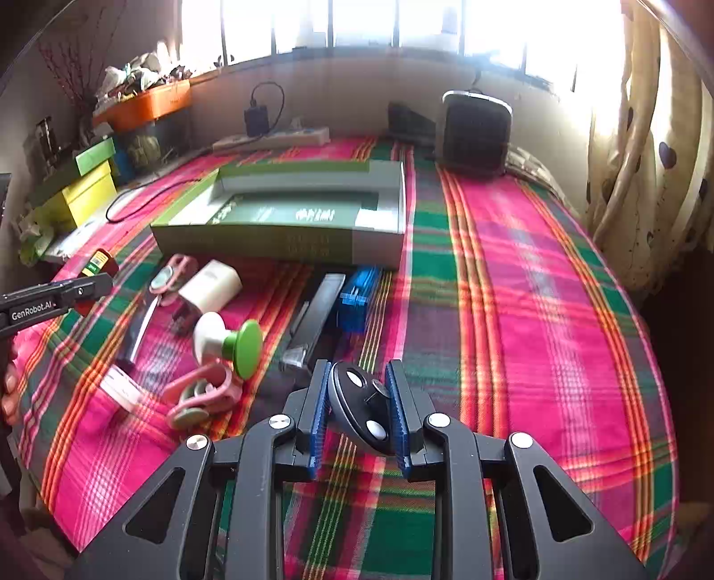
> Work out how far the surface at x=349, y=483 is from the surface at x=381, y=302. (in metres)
About 0.118 metres, straight-line.
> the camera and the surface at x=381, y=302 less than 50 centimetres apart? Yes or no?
yes
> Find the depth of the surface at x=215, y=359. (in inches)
It's 5.2 inches away.
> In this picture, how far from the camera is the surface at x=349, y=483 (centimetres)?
It's roughly 10.6 centimetres from the lens.
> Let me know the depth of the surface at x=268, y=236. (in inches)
8.0 inches from the camera.
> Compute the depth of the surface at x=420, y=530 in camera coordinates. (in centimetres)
Around 8.7 centimetres.
